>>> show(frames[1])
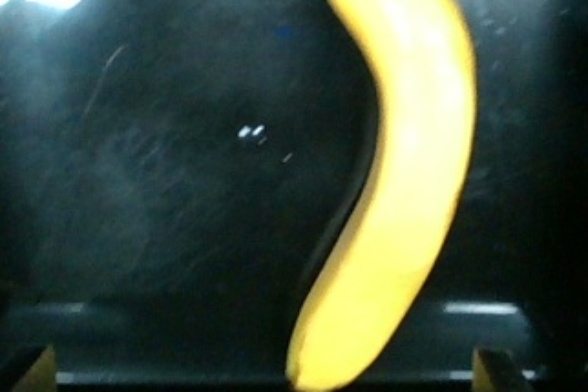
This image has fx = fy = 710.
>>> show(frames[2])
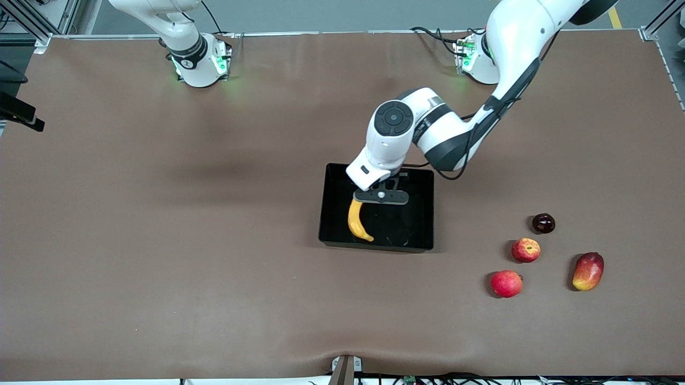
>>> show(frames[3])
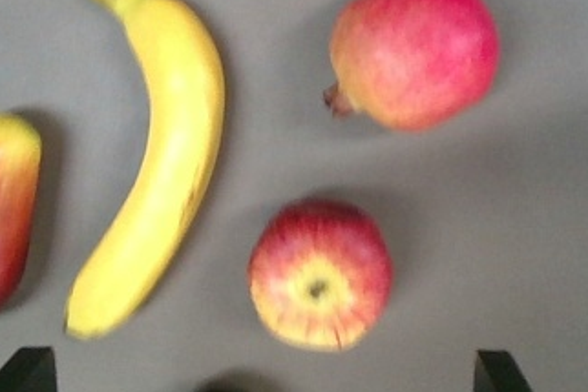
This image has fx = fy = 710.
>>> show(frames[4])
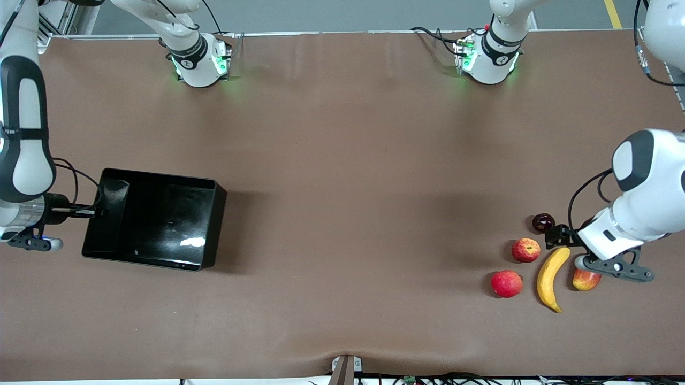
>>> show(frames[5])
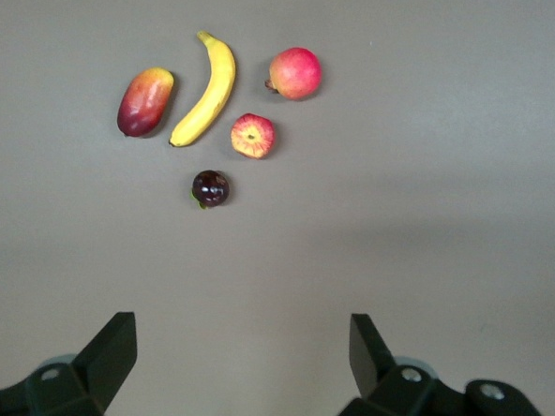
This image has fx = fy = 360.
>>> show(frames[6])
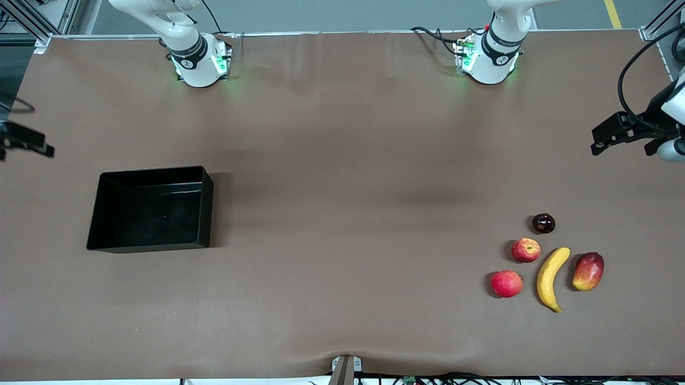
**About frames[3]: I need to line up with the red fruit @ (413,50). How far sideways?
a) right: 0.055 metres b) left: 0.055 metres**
a

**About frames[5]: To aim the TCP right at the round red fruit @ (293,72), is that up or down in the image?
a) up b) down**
a

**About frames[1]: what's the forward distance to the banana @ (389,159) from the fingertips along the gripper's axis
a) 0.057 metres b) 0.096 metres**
b

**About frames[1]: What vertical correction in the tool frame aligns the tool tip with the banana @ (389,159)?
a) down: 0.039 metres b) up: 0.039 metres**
b

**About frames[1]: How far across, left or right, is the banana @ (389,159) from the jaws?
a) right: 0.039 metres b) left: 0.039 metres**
a

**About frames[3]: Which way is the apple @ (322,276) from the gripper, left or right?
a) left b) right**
b

